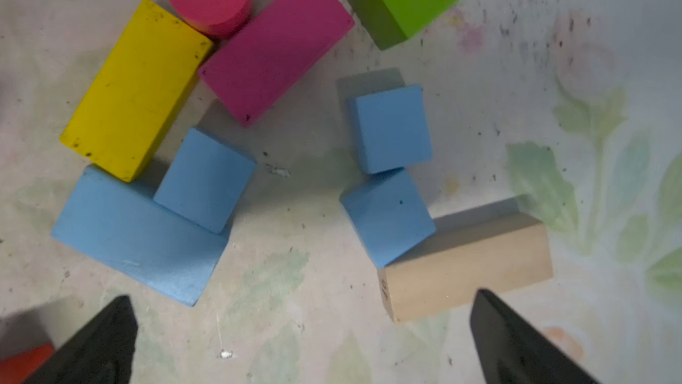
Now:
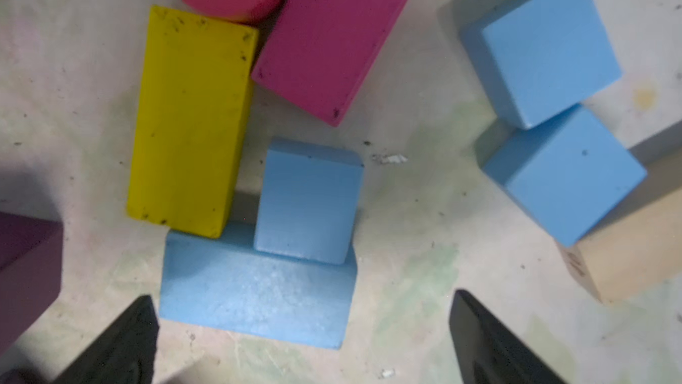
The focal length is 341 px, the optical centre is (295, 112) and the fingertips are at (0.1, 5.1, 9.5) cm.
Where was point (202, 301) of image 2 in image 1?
[93, 232]
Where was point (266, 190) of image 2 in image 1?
[176, 162]
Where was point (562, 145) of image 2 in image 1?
[388, 191]
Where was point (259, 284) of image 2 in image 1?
[146, 231]
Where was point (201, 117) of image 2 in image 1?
[149, 85]
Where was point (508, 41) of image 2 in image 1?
[370, 110]
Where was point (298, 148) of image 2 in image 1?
[214, 136]
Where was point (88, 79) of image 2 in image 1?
[68, 30]
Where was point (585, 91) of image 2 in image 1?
[409, 160]
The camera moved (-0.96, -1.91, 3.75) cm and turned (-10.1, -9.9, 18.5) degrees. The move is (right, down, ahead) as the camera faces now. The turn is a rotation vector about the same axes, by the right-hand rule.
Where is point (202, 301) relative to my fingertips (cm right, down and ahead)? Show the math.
In image 1: (93, 232)
Lens distortion: small
Without the rotation = (93, 232) rotated by (10.1, 9.9, -18.5) degrees = (206, 204)
Shift in y = 204 - 301 = -97 px
Pixels from centre = 204 - 112 = 92 px
Depth = (focal length * move down - pixels from centre * move ahead) / shift = (341 * (-1.91) - 92 * 3.75) / (-97) = (-651.31 - 345) / (-97) = -996.31 / (-97) = 10.3 cm
Right of the camera: about -2.8 cm
Down from the camera: about 5.3 cm
Offset = (right, down, depth) - fingertips = (-2.8, 5.3, 10.3) - (0.1, 5.1, 9.5) = (-2.9, 0.2, 0.8) cm
Between the fingers? maybe
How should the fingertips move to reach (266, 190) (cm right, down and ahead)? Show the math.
In image 1: (176, 162)
Lens distortion: small
Without the rotation = (176, 162) rotated by (10.1, 9.9, -18.5) degrees = (251, 126)
Shift in y = 126 - 190 = -64 px
Pixels from centre = 126 - 112 = 14 px
Depth = (focal length * move down - pixels from centre * move ahead) / shift = (341 * (-1.91) - 14 * 3.75) / (-64) = (-651.31 - 52.5) / (-64) = -703.81 / (-64) = 11.0 cm
Right of the camera = (x - centre x) * depth / focal length = (266 - 295) * 11.0 / 341 = -0.9 cm
Down from the camera = (y - centre y) * depth / focal length = (190 - 112) * 11.0 / 341 = 2.5 cm
Offset = (right, down, depth) - fingertips = (-0.9, 2.5, 11.0) - (0.1, 5.1, 9.5) = (-1.0, -2.6, 1.5) cm
Between the fingers? no
